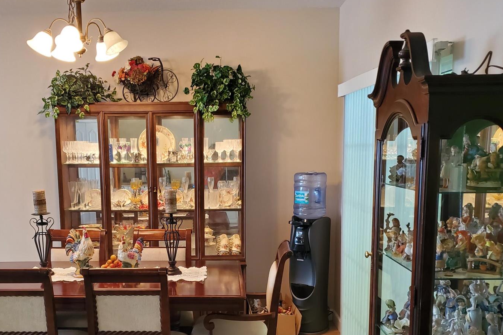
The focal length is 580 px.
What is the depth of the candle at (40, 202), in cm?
373.9
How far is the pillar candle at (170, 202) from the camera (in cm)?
371.5
